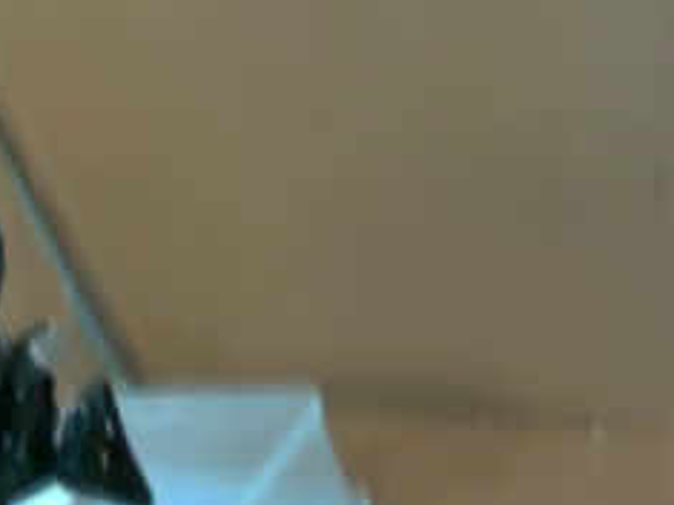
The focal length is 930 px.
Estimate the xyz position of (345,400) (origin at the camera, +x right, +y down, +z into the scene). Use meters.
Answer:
(0.006, 0.136, 0.885)

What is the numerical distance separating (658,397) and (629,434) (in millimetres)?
34

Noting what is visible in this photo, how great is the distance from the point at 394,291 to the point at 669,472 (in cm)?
24.1

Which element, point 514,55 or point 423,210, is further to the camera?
point 423,210

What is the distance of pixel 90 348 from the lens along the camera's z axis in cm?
106.8

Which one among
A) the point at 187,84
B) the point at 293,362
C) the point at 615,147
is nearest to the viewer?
the point at 615,147

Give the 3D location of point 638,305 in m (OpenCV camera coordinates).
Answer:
(0.202, 0.035, 0.663)

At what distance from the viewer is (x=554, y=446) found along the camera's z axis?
2.369 feet

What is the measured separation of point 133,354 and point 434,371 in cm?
39.8

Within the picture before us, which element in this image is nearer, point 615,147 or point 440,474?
point 615,147

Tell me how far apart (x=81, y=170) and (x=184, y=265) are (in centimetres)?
14.7

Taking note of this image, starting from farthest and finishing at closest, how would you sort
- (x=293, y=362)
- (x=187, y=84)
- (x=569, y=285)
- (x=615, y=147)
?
(x=293, y=362), (x=187, y=84), (x=569, y=285), (x=615, y=147)

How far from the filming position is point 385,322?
804mm

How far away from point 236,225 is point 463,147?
253 millimetres

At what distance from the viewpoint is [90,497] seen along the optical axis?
0.48m

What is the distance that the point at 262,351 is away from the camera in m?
0.92

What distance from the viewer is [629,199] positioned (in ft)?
2.05

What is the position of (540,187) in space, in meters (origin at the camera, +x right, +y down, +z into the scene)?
(0.137, -0.045, 0.653)

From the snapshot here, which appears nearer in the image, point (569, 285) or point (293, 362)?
point (569, 285)

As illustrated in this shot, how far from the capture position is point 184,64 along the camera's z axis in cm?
77.2

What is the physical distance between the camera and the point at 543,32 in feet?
1.94

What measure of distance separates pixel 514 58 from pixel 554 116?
0.05 meters

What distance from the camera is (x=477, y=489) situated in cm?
71.0
